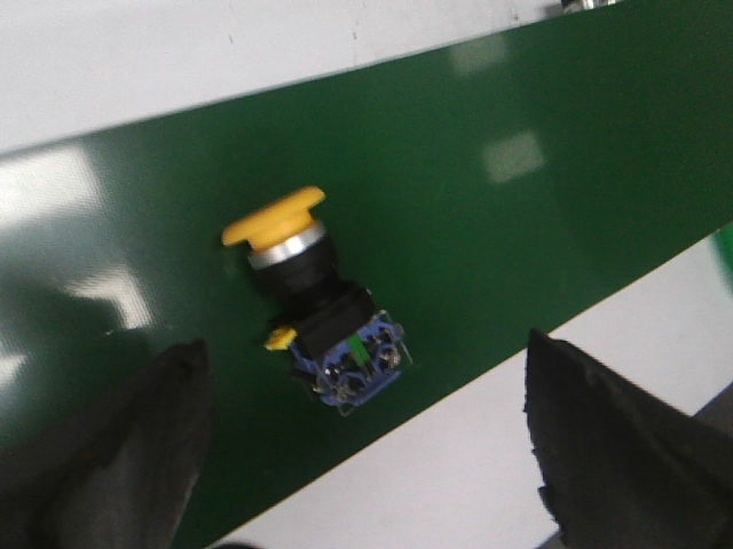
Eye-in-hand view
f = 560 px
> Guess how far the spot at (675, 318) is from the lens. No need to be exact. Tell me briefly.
Looks like 15 inches.
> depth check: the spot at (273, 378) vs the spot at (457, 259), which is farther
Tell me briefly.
The spot at (457, 259) is more distant.
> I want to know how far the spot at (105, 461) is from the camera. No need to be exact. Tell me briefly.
It's 3 inches away.
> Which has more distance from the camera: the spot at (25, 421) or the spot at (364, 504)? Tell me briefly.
It's the spot at (364, 504).
